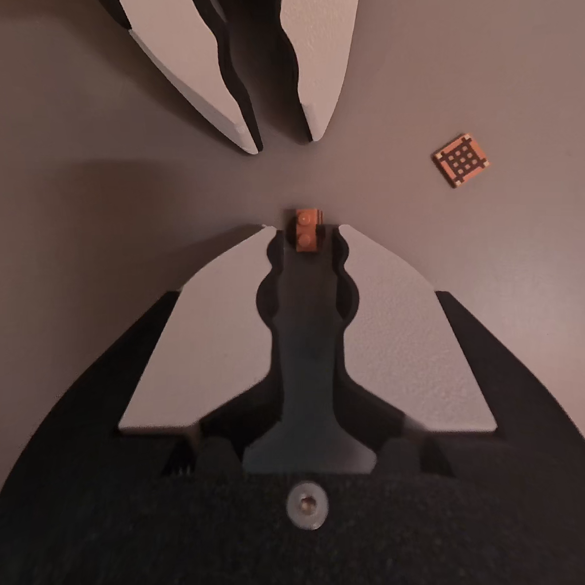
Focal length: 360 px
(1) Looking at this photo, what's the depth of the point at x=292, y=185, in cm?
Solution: 14cm or so.
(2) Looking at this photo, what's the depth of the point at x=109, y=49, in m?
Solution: The point at x=109, y=49 sits about 0.15m away.
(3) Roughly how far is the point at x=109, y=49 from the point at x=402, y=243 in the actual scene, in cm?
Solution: Around 15cm.
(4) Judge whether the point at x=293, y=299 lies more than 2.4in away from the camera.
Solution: Yes
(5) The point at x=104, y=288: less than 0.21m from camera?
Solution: Yes
